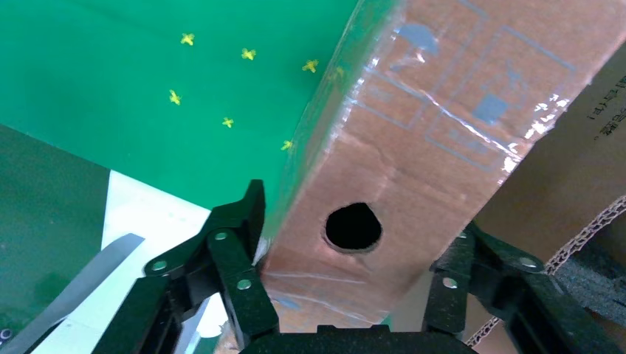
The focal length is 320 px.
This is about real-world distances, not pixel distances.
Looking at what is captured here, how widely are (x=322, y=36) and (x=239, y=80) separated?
0.094 metres

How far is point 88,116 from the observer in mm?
368

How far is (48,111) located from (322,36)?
33.2 centimetres

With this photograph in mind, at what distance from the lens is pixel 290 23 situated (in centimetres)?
29.0

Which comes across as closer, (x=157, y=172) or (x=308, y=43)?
(x=308, y=43)

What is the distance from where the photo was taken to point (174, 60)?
32.2 cm

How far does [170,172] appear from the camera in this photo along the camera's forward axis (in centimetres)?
39.2

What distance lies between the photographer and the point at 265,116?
1.108 feet

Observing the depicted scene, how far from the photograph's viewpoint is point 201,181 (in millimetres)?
391

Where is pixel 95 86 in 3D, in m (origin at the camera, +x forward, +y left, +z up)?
(0.349, 0.240, 0.103)

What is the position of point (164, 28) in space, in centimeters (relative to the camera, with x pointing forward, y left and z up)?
(30.8, 14.5, 14.7)

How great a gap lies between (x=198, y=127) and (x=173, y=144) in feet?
0.140

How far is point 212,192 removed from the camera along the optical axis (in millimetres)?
397

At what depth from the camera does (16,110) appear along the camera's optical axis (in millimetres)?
376

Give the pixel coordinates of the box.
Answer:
[443,133]

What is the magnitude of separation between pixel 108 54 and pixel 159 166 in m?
0.130
